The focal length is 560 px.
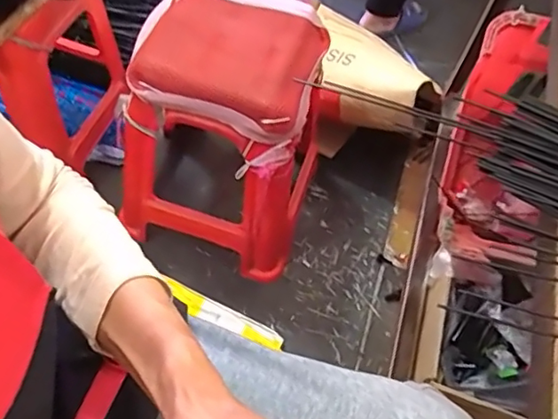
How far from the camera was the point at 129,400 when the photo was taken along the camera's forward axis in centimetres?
44.3

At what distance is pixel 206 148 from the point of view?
1366 millimetres

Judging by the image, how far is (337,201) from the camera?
1358 millimetres

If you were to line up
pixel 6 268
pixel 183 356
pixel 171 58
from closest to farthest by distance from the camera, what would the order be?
1. pixel 6 268
2. pixel 183 356
3. pixel 171 58

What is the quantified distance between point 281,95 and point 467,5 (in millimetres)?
1057

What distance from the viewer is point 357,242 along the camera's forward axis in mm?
1305

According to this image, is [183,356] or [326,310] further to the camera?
[326,310]

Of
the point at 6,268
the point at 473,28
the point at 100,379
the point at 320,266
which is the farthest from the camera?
the point at 473,28

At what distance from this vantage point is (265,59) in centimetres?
92.2

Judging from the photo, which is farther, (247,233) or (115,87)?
(115,87)

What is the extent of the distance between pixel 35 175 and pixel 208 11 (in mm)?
677

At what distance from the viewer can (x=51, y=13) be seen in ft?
3.10

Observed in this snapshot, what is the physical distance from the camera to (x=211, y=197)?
134.6 centimetres

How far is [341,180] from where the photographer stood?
1.38m

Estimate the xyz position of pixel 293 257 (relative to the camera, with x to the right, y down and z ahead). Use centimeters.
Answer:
(3.1, 10.9, 127.0)

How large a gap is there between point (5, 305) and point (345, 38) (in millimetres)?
1135

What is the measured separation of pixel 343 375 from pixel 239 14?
0.71 m

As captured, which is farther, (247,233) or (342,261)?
(342,261)

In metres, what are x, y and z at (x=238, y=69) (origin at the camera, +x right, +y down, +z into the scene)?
(-0.067, -0.227, 0.911)

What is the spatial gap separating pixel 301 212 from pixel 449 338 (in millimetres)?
462

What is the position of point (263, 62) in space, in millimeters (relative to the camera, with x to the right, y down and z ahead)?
(-27, -240, 918)

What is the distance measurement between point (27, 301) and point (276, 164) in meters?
0.71

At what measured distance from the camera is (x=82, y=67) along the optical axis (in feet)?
5.14
